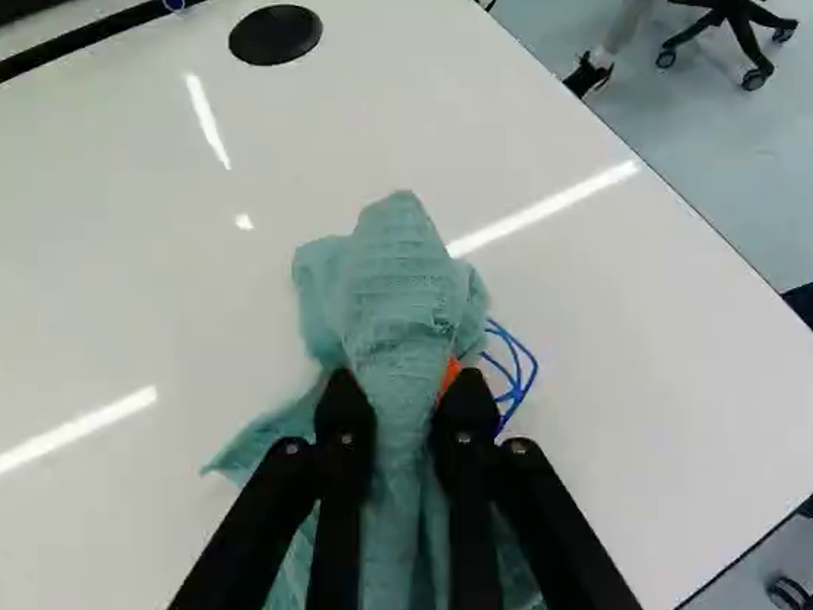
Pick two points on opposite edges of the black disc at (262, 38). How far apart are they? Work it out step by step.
Physical size: about 8.8 cm
Edges: (231, 49), (319, 20)
Apparent size = sqrt((319 - 231)^2 + (49 - 20)^2) = 93 px
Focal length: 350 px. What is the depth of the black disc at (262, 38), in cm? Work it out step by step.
Distance from the camera = focal length * physical size / apparent size = 350 * 8.8 / 93 = 33.1 cm
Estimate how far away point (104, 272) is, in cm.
24.3
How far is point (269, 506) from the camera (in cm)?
10.3
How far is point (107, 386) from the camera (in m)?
0.212
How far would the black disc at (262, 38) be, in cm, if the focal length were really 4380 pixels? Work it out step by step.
Distance from the camera = focal length * physical size / apparent size = 4380 * 8.8 / 93 = 414.5 cm
